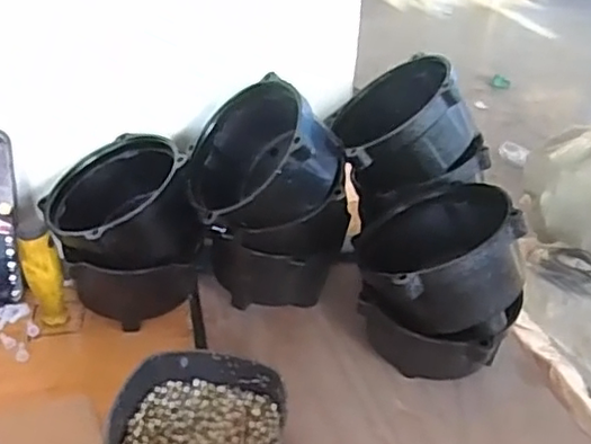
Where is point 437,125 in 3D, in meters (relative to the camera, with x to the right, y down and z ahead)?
(0.121, -0.082, 0.592)

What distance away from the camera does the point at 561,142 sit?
177.7 centimetres

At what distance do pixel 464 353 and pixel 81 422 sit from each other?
29.3 centimetres

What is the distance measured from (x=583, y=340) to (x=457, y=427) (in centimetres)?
88.4

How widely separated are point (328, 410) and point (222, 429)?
90 millimetres

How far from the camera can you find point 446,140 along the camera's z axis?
602 mm

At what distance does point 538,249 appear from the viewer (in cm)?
156.2

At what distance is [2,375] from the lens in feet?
1.847

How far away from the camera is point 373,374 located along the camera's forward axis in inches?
23.24

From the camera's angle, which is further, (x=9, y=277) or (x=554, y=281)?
(x=554, y=281)

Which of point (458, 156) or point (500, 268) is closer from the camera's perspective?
point (500, 268)

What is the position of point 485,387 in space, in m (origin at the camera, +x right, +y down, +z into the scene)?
(0.158, 0.137, 0.581)

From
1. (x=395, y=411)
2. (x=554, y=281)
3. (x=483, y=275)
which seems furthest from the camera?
(x=554, y=281)

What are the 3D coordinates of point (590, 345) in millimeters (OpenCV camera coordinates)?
(552, 231, 1313)

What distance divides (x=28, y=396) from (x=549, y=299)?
1152 millimetres

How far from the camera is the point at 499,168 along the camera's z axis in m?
2.618

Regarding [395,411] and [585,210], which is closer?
[395,411]

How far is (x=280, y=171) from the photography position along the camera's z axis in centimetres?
53.0

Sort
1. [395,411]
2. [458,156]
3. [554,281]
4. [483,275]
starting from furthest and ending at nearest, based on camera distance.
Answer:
[554,281]
[458,156]
[395,411]
[483,275]

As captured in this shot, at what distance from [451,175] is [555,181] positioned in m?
1.209

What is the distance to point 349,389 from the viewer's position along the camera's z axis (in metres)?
0.571

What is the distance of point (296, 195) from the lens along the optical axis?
1.831ft

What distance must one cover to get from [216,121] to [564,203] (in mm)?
1255
